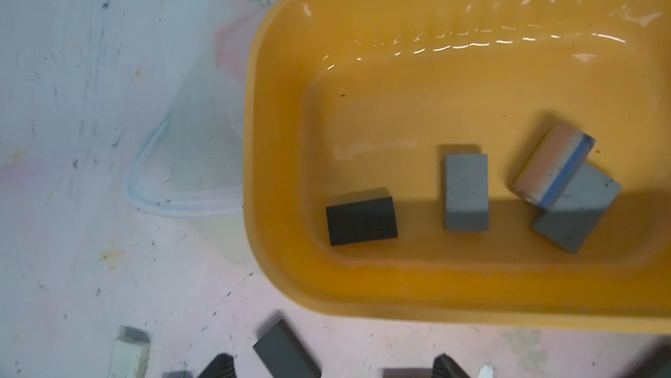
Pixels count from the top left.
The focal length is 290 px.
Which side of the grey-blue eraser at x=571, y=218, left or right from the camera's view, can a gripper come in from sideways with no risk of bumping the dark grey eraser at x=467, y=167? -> right
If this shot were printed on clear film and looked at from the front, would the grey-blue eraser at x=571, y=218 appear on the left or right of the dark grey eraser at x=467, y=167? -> right
